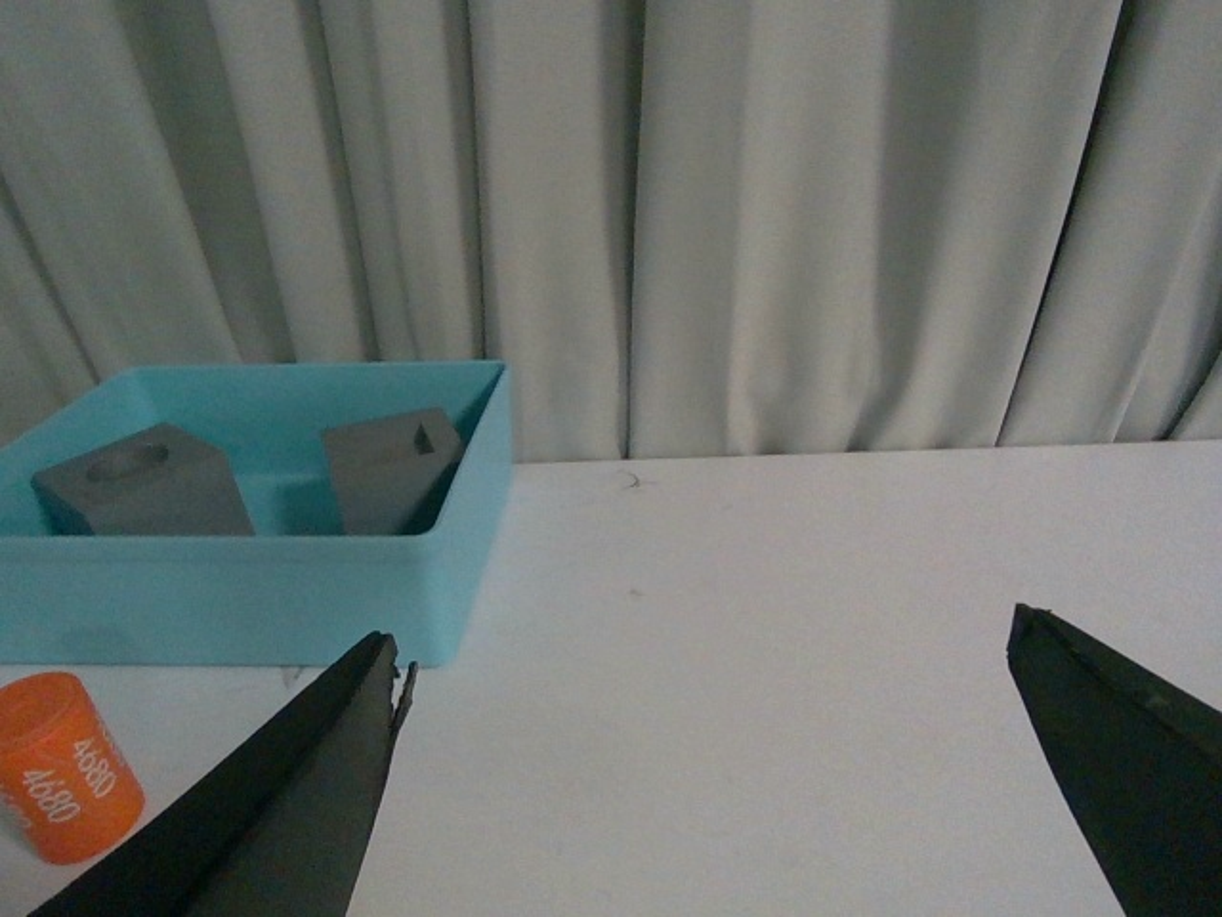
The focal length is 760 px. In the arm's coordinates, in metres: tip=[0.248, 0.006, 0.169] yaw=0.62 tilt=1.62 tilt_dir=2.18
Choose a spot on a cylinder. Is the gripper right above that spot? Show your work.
Cylinder: at (62, 767)
Where the gripper would land: below the image
Gap right in the image ≈ -0.254 m
Gap up in the image ≈ 0.152 m
Image right, in the arm's axes = (cos(yaw), sin(yaw)) = (cos(0.62), sin(0.62)) = (0.814, 0.581)
Image up, in the arm's axes = (-sin(yaw), cos(yaw)) = (-0.581, 0.814)
Move = gap right · image right + gap up · image up = -0.254 · (0.814, 0.581) + 0.152 · (-0.581, 0.814) = (-0.295, -0.024) m
Target = tip + move = (0.248, 0.006) + (-0.295, -0.024) = (-0.047, -0.018) m
Length of the move = √((-0.295)² + (-0.024)²) = 0.296 m
Lined up (within 0.02 m)? 0.296 ≥ 0.02, so no
